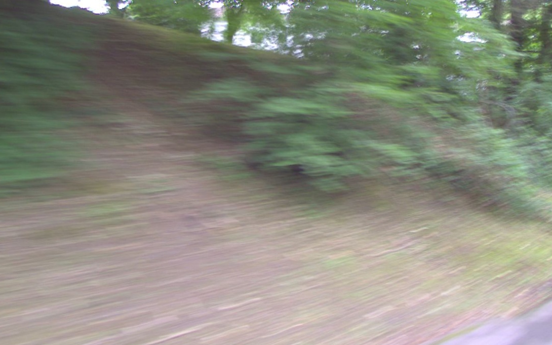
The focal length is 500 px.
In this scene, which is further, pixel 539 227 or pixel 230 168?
pixel 539 227

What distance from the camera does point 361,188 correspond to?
7646 millimetres

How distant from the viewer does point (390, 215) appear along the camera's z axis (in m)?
7.56

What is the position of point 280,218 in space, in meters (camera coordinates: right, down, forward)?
(0.05, 0.52, 5.94)

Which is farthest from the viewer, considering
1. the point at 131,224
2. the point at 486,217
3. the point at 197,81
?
the point at 486,217

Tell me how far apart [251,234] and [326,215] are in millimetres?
1405

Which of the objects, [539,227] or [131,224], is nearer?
[131,224]

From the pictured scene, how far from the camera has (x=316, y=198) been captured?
663 cm

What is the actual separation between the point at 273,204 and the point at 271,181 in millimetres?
468

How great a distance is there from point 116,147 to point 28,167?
1.42 meters

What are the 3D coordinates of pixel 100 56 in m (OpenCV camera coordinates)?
(-2.68, -1.70, 7.53)

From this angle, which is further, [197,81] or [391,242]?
[197,81]

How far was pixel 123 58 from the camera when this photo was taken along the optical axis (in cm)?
783

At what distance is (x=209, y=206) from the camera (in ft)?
17.4

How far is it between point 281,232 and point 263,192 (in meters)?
0.73

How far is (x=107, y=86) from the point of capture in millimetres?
6898

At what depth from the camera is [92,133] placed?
5519mm

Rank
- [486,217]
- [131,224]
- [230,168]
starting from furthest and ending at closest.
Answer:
[486,217]
[230,168]
[131,224]

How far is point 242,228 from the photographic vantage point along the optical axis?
533 centimetres

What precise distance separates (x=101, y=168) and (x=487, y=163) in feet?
23.8

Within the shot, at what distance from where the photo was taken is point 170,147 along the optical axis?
6210mm

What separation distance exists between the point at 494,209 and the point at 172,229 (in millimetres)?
6876

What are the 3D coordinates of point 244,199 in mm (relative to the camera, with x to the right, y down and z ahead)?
(-378, 310, 5922)
